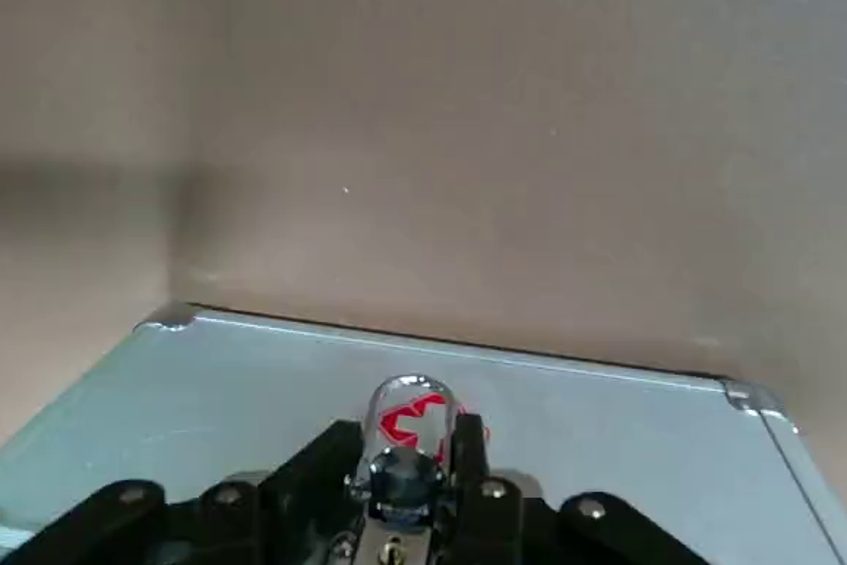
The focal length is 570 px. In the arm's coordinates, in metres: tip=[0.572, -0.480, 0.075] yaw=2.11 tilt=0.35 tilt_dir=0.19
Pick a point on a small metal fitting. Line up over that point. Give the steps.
Small metal fitting: at (403, 479)
Spot straight below the gripper: (405, 443)
Gap right in the image ≈ 0.003 m
Gap up in the image ≈ 0.010 m, ignoring height (the point only appears below the landing spot because of the viewpoint)
Image right, in the arm's axes = (cos(yaw), sin(yaw)) = (cos(2.11), sin(2.11)) = (-0.513, 0.858)
Image up, in the arm's axes = (-sin(yaw), cos(yaw)) = (-0.858, -0.513)
Move = gap right × image right + gap up × image up = 0.003 × (-0.513, 0.858) + 0.010 × (-0.858, -0.513) = (-0.010, -0.003) m
New position = tip + move = (0.572, -0.480) + (-0.010, -0.003) = (0.562, -0.483) m
Distance to move = √((-0.010)² + (-0.003)²) = 0.010 m
Already lined up (within 0.02 m)? 0.010 < 0.02, so yes
